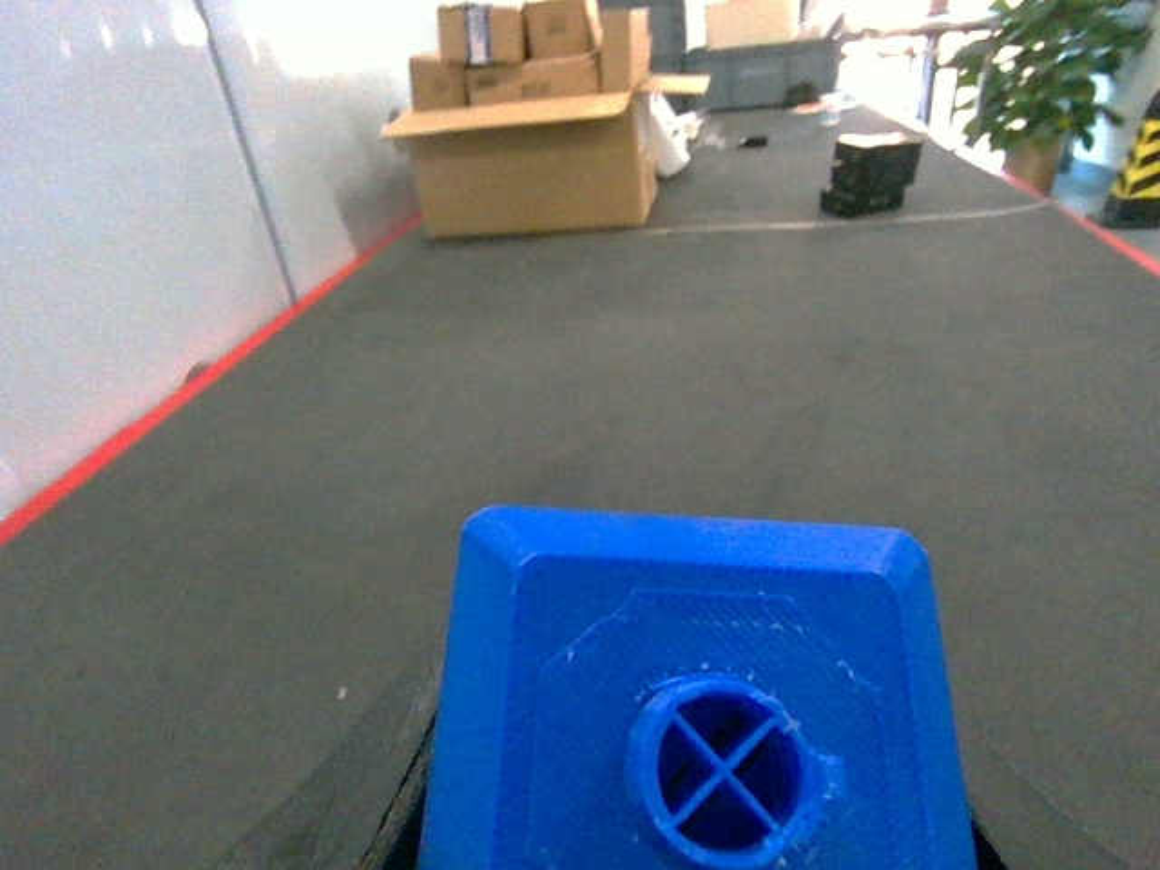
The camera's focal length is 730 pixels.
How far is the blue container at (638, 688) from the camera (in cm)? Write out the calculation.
True span ≈ 4.6 cm
Endpoints: (444, 688), (947, 688)
Span in the image = 947 - 444 = 503 px
Depth = focal length · true span / span in the image = 730 · 4.6 / 503 = 6.7 cm
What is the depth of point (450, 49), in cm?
113.5
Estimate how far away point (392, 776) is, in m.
0.068
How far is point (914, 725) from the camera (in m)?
0.065
